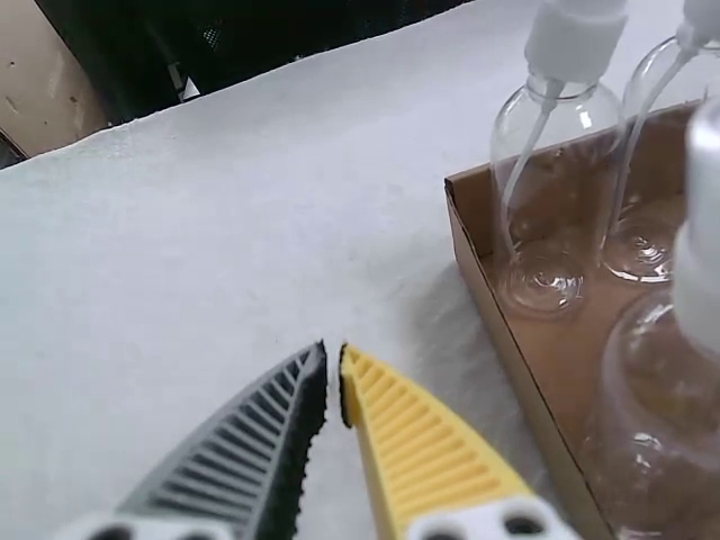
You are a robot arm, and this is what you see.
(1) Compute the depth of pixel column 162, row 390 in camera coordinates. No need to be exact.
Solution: Approximately 23 centimeters
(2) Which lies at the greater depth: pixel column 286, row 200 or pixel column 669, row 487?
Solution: Pixel column 286, row 200
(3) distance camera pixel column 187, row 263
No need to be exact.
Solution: Approximately 29 centimeters
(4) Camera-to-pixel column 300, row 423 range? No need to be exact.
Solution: Approximately 11 centimeters
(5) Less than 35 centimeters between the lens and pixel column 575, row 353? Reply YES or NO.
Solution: YES
